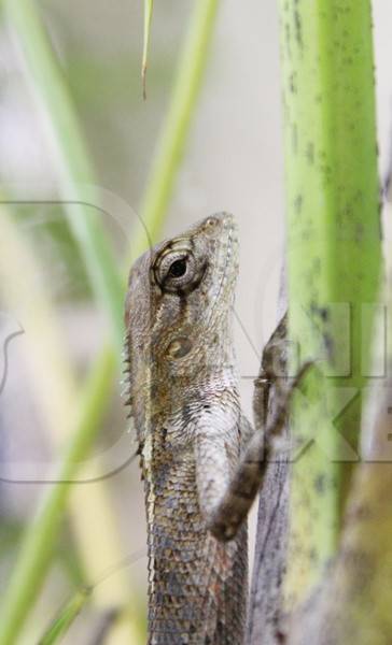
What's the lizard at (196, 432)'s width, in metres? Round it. About 0.02 metres, judging by the image.
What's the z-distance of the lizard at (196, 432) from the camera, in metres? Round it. I'd estimate 0.15 metres.
